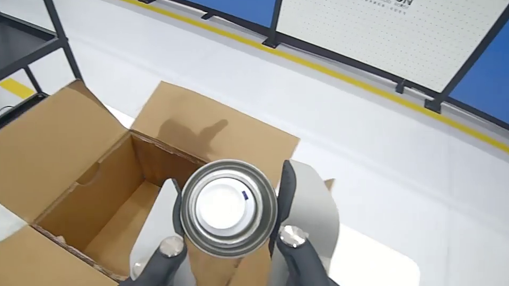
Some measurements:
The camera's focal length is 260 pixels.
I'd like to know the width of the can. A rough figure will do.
Looks like 41 mm.
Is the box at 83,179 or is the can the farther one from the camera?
It's the box.
